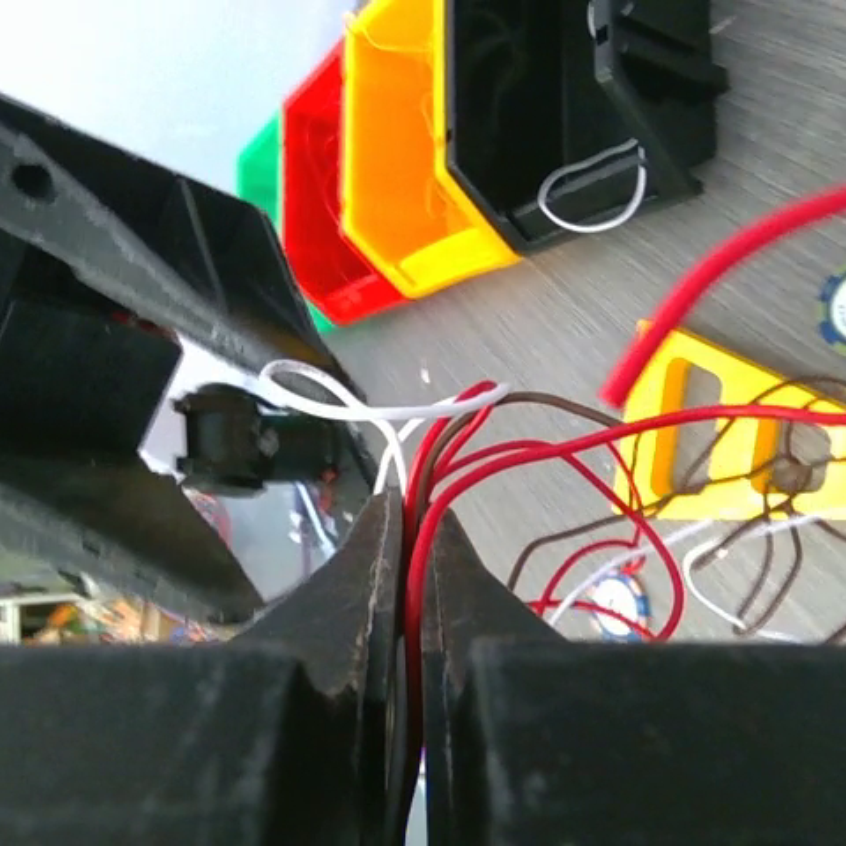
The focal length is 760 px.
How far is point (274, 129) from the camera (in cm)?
65.1
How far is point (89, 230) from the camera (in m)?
0.16
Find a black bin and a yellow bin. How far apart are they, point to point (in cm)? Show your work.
Black bin: at (601, 51), depth ≈ 30.5 cm
Yellow bin: at (415, 224), depth ≈ 52.3 cm
Difference across the image ≈ 8.0 cm
Depth difference = 52.3 - 30.5 = 21.8 cm
Total distance = √(difference across the image² + depth difference²) = √(8.0² + 21.8²) = 23.2 cm
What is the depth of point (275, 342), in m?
0.16
